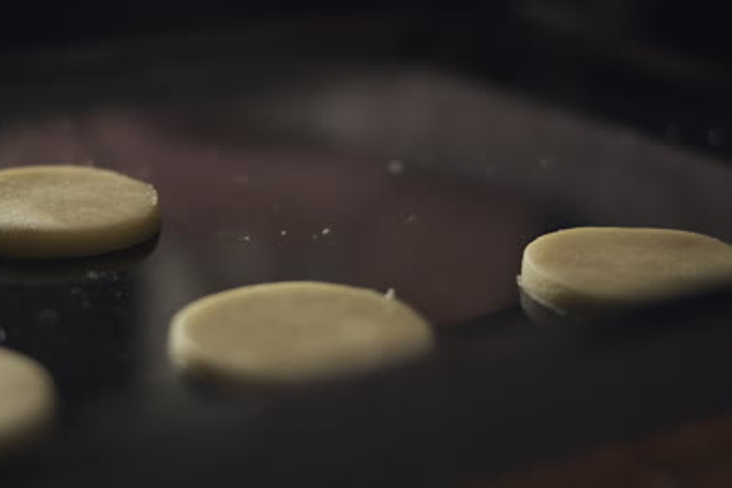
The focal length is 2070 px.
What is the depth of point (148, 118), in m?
0.669
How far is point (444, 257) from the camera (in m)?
0.555
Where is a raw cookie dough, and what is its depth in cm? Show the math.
Location: (295, 332)
Endpoints: (170, 338), (429, 328)
Apparent size = sqrt((429 - 170)**2 + (338 - 328)**2) = 259 px
Actual size ~ 6.0 cm
Depth = focal length * actual size / apparent size = 2070 * 6.0 / 259 = 48.0 cm
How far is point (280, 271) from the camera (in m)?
0.543
